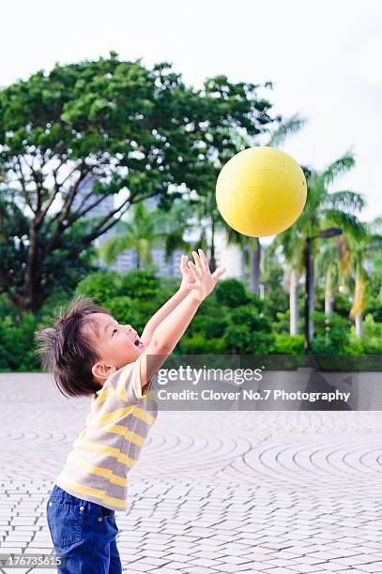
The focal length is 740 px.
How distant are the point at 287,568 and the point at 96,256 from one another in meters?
27.8

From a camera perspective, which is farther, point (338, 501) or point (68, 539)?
point (338, 501)

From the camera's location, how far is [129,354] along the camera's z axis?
2930 millimetres

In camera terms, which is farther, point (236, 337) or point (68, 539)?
point (236, 337)

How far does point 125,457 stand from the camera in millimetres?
2844

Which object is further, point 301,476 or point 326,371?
point 326,371

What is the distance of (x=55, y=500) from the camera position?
2.86m

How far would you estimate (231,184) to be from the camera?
4336 mm

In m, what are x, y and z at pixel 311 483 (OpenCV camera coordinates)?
(1.16, 1.90, 7.12)

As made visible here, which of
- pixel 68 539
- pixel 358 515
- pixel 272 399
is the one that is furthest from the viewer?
pixel 272 399

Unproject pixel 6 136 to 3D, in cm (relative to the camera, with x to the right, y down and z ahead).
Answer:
(-605, -493, 2408)

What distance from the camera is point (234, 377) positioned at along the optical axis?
52.6 ft

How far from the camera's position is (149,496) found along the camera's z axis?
6.50 m

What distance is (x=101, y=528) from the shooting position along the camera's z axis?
2.79 metres

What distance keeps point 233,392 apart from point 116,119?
1131 centimetres

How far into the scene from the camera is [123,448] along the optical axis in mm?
2840

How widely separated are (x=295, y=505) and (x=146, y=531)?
1.49 m

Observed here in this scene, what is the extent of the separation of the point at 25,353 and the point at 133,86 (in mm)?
8939

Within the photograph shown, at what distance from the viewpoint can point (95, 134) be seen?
23.3 meters

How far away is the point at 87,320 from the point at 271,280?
175 ft

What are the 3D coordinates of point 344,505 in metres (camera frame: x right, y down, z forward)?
(1.32, 1.87, 6.30)

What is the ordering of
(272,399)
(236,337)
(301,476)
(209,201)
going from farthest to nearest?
(209,201) → (236,337) → (272,399) → (301,476)

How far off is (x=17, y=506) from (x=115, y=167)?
1941 cm
